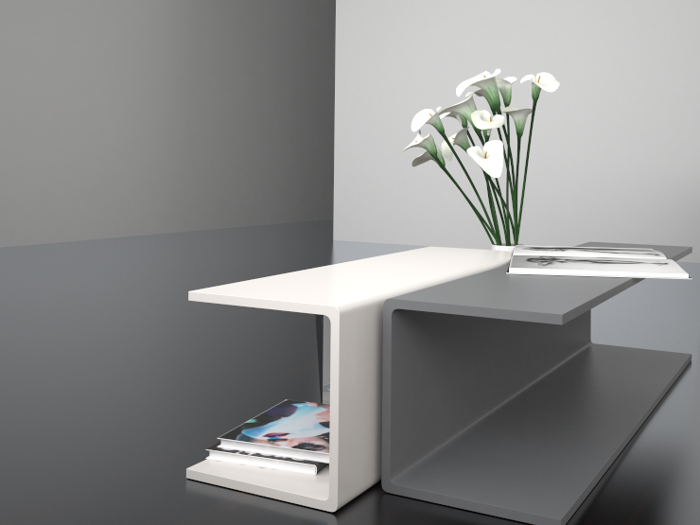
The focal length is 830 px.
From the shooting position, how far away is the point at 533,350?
2007 mm

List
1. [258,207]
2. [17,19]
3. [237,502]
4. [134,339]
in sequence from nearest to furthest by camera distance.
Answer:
1. [237,502]
2. [134,339]
3. [17,19]
4. [258,207]

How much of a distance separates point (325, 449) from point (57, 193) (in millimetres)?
4770

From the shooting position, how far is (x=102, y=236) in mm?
6107

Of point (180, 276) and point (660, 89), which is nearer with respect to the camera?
point (180, 276)

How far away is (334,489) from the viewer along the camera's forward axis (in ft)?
4.34

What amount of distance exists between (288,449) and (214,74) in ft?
19.2

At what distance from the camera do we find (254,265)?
4527 mm

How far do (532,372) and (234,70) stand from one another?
5.65 m

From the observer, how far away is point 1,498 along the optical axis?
139cm

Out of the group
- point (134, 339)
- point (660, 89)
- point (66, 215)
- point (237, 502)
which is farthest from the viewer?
point (66, 215)

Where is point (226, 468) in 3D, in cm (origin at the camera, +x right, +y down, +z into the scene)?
(-21, 34, 147)

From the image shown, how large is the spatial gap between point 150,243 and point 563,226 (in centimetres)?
275

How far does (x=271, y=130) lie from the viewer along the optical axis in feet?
25.0

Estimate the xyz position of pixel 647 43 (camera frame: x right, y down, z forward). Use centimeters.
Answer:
(176, -129, 475)

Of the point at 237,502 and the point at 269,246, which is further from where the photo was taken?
the point at 269,246

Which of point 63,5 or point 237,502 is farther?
point 63,5

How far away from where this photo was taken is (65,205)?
5814 millimetres

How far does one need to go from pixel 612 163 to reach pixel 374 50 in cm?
187

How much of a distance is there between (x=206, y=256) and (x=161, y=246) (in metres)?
0.74

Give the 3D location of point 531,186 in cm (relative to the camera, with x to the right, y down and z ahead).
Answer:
(115, -48, 524)

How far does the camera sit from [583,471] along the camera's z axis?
4.74ft

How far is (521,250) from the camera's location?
2006mm
